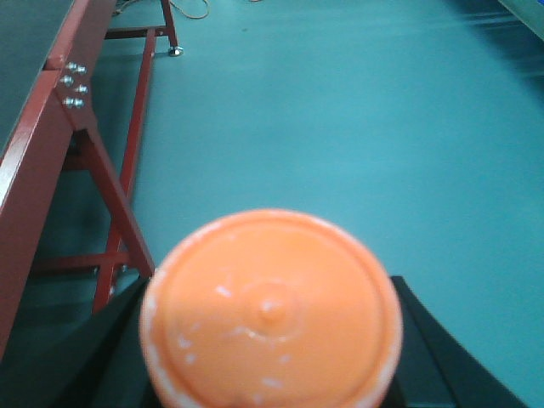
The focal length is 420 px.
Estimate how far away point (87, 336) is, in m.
0.104
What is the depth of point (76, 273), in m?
1.181
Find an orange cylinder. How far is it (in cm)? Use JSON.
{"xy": [270, 310], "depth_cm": 9.9}
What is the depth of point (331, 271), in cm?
10.6
